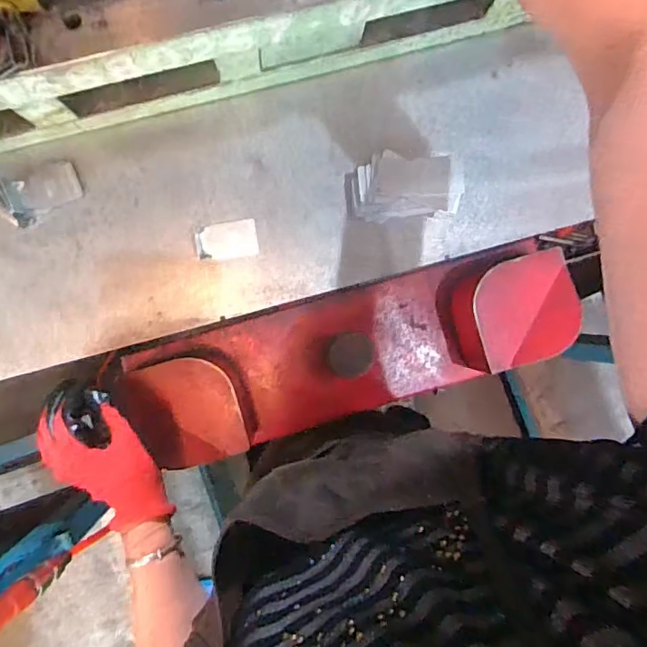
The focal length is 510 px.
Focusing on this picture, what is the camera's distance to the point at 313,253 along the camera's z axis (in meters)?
0.542

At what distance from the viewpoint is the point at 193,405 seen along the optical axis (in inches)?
22.22

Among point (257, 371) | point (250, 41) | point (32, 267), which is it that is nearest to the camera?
point (250, 41)

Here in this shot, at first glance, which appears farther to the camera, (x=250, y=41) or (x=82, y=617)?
(x=82, y=617)

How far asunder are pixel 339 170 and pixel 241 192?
0.348ft

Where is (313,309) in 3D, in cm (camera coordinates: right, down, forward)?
(-1.2, -1.8, 64.9)

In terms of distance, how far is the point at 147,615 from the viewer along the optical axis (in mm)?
443

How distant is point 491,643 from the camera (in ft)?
0.614

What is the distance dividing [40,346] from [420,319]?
438mm

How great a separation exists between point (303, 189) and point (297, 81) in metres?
0.113

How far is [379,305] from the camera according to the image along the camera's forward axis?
0.656 metres

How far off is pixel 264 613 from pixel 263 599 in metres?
0.011

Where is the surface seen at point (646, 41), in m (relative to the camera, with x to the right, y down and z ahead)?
(0.142, -0.124, 0.224)

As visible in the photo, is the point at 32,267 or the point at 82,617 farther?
the point at 82,617

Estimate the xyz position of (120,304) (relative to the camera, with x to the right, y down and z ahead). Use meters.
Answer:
(-0.212, -0.019, 0.529)

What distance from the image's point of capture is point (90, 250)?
0.524 meters

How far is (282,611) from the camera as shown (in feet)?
0.894

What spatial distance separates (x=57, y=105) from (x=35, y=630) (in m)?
0.734

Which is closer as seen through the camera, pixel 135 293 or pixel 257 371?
pixel 135 293

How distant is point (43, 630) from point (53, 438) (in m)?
0.489

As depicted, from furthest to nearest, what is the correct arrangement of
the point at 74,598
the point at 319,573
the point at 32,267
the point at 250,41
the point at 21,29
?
the point at 74,598, the point at 32,267, the point at 250,41, the point at 21,29, the point at 319,573

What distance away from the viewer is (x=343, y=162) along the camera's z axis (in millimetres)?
541

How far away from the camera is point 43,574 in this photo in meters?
0.445
